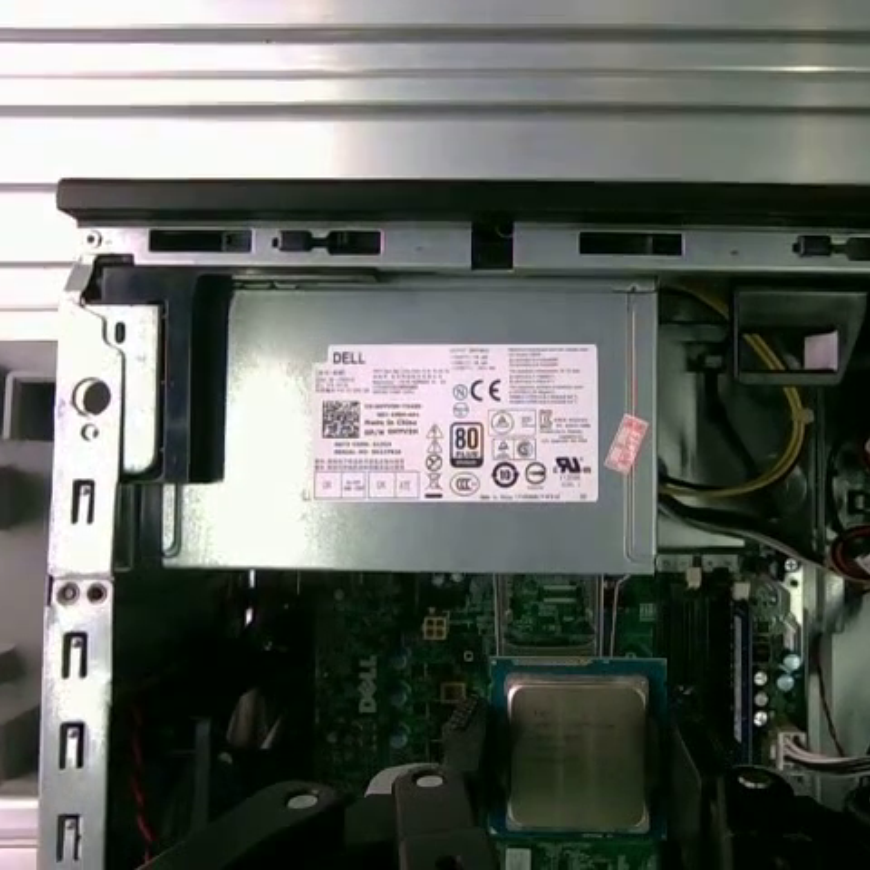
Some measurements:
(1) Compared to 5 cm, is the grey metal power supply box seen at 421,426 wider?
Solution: yes
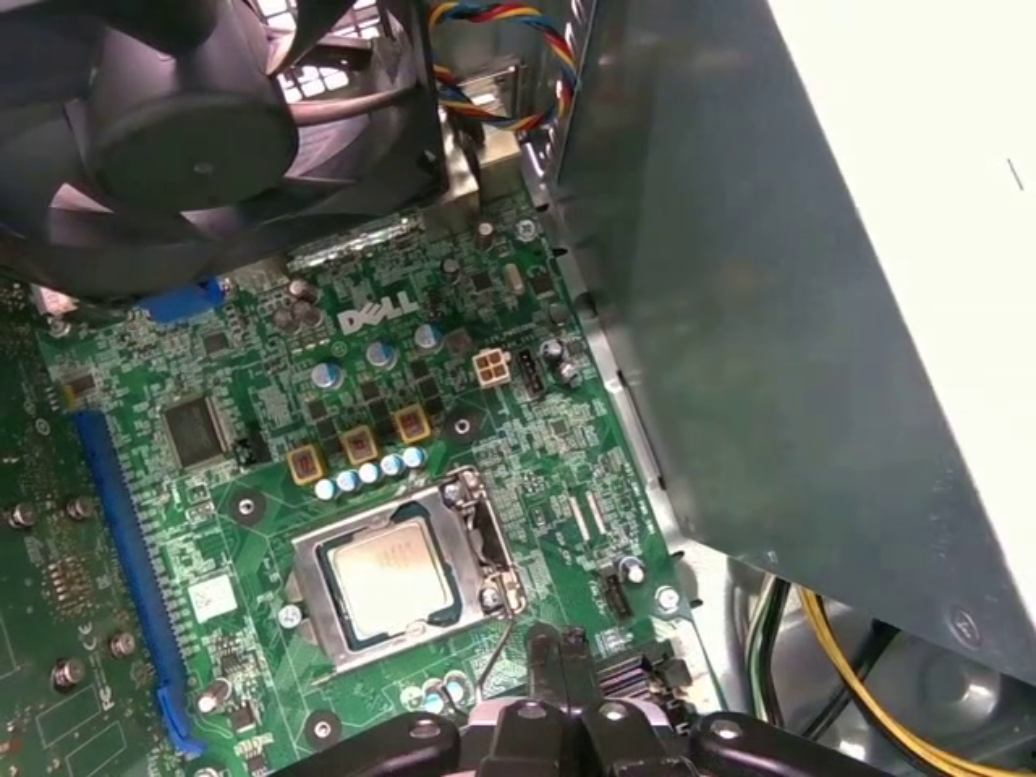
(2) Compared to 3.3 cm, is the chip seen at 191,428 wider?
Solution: no
